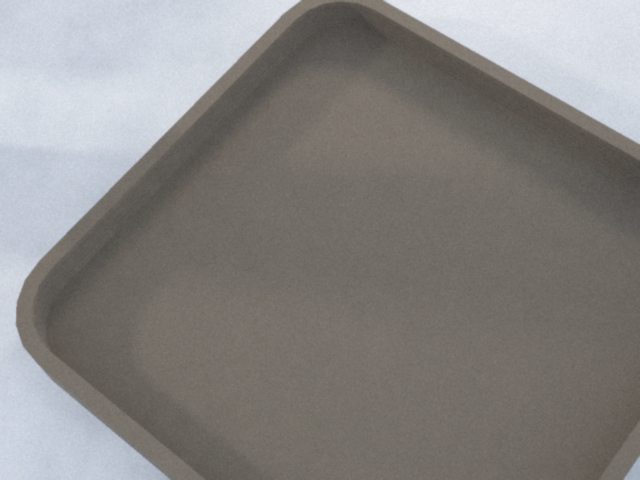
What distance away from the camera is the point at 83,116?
1.667ft

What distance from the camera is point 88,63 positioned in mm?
523

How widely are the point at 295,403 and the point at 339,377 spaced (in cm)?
2.1

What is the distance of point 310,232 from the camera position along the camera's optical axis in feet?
1.524

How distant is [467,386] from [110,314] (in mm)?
156

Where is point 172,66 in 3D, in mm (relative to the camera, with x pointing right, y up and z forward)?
(-73, 86, 518)

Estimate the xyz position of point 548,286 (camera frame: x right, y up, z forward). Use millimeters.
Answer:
(97, -20, 443)

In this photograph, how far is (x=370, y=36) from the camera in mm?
512

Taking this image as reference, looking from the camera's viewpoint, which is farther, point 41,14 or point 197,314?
point 41,14

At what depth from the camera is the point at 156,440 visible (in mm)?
407

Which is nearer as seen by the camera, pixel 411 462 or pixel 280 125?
pixel 411 462

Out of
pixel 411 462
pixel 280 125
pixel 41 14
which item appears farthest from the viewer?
pixel 41 14

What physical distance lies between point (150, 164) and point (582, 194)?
19.2 centimetres

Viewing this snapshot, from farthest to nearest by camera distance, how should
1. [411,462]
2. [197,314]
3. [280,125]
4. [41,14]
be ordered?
1. [41,14]
2. [280,125]
3. [197,314]
4. [411,462]

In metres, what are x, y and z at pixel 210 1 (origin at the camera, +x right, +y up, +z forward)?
(-0.056, 0.122, 0.535)

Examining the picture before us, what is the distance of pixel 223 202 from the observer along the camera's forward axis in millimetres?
475

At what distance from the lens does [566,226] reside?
45.5 cm

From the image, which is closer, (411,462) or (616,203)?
(411,462)

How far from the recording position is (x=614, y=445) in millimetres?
409

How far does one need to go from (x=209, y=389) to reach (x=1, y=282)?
0.367 ft

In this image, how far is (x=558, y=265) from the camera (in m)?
0.447

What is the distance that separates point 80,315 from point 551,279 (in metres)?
0.203

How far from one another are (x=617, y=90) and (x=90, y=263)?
25.5 centimetres
